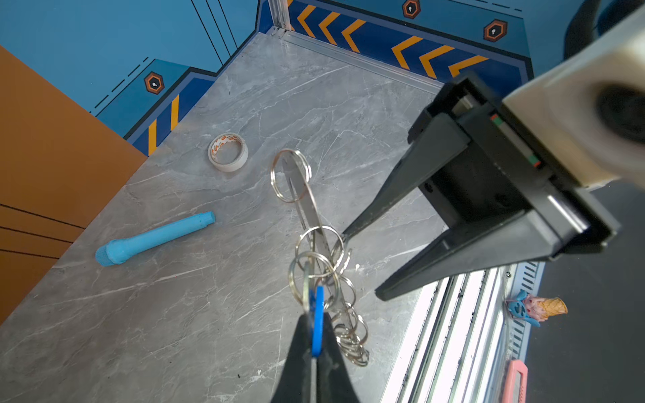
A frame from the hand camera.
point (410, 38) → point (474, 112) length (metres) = 0.651
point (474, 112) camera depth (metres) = 0.115
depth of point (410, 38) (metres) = 0.620
